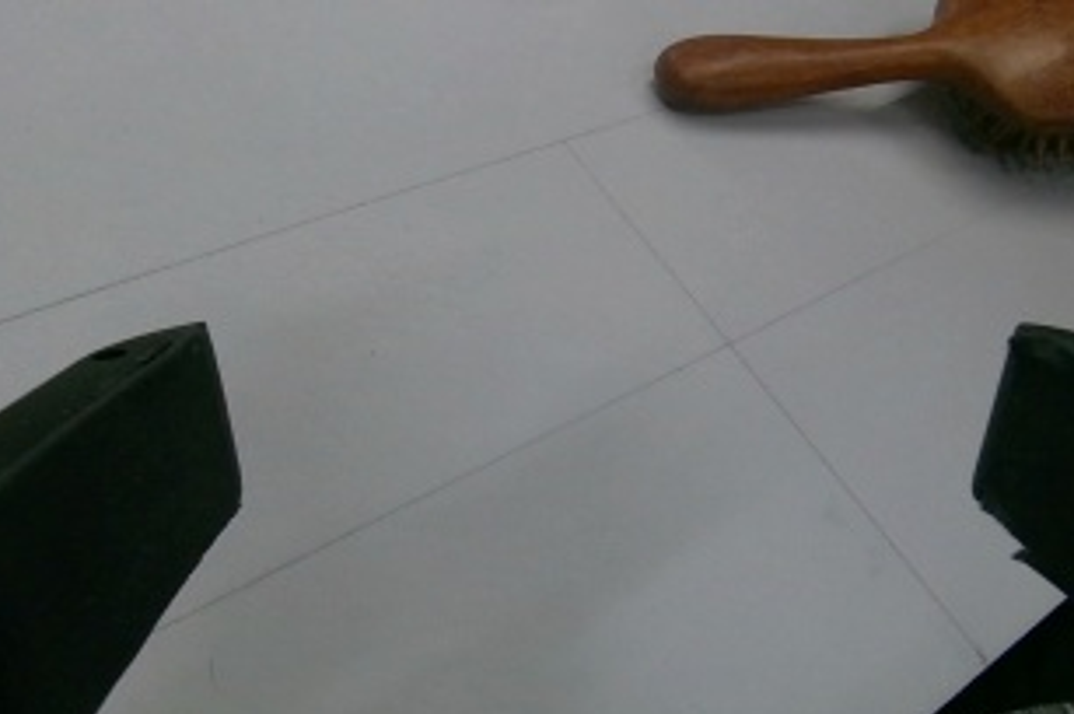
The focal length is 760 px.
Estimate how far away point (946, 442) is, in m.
0.220
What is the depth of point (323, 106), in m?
0.246
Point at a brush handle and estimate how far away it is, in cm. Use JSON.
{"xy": [718, 71], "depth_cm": 26.2}
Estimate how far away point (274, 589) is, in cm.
16.9
